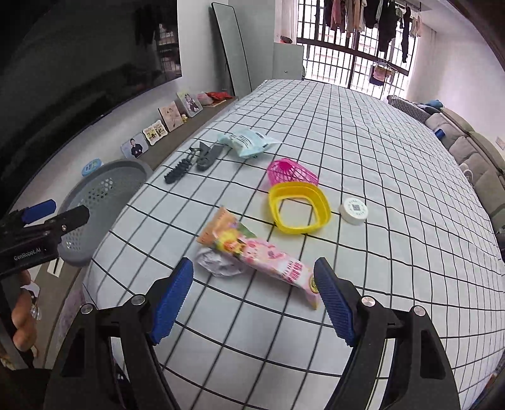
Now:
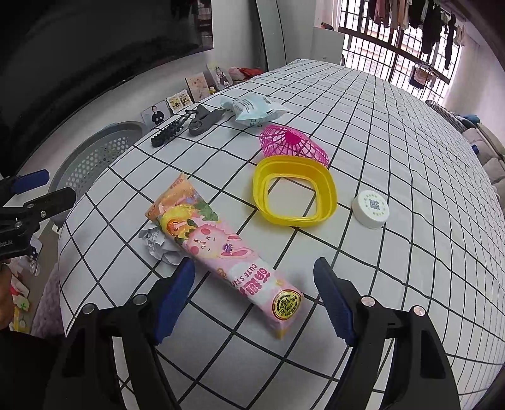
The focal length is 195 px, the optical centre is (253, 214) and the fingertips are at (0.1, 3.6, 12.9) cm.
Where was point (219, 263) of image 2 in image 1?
[269, 264]
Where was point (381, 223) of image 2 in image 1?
[363, 219]
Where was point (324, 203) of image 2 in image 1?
[321, 213]
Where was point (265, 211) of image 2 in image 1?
[281, 225]
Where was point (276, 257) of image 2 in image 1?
[298, 256]
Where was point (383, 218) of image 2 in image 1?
[364, 216]
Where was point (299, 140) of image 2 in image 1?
[290, 166]
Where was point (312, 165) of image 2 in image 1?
[307, 186]
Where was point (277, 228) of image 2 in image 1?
[292, 236]
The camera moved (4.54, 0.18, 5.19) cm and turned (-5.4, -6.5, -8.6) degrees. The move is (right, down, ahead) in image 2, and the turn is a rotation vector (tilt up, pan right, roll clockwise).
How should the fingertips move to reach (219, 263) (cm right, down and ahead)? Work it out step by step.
In image 1: (269, 264)
Lens distortion: small
Without the rotation = (269, 264) rotated by (5.4, 6.5, 8.6) degrees = (285, 249)
Parallax in x = 285 - 219 = 66 px
Pixels from centre = 285 - 253 = 32 px
Depth = (focal length · move right - pixels from centre · move ahead) / parallax = (195 · 4.54 - 32 · 5.19) / 66 = (885.3 - 166.08) / 66 = 719.22 / 66 = 10.9 cm
Right of the camera = (x - centre x) · depth / focal length = (219 - 253) · 10.9 / 195 = -1.9 cm
Down from the camera = (y - centre y) · depth / focal length = (263 - 214) · 10.9 / 195 = 2.7 cm
Offset = (right, down, depth) - fingertips = (-1.9, 2.7, 10.9) - (0.1, 3.6, 12.9) = (-2.0, -0.9, -2.0) cm
Between the fingers? maybe
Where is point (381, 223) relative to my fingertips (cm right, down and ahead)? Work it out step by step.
In image 1: (363, 219)
Lens distortion: too large to triangulate
Depth ≈ 14.9 cm
Right of the camera ≈ 11.6 cm
Down from the camera ≈ 0.7 cm
Offset = (right, down, depth) - fingertips = (11.6, 0.7, 14.9) - (0.1, 3.6, 12.9) = (11.5, -2.9, 2.0) cm
Between the fingers? no
